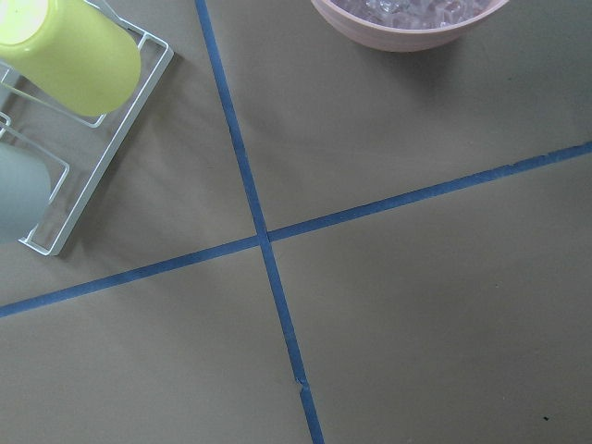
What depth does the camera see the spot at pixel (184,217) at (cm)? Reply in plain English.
The spot at pixel (184,217) appears at a camera distance of 39.7 centimeters.

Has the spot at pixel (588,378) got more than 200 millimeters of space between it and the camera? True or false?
True

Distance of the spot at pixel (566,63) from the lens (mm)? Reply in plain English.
The depth of the spot at pixel (566,63) is 390 millimeters.

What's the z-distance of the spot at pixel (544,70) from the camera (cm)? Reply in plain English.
From the viewpoint of this photo, the spot at pixel (544,70) is 39.0 centimeters away.

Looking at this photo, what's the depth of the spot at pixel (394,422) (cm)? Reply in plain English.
The distance from the camera to the spot at pixel (394,422) is 37.3 centimeters.

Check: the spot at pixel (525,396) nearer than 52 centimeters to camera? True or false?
True

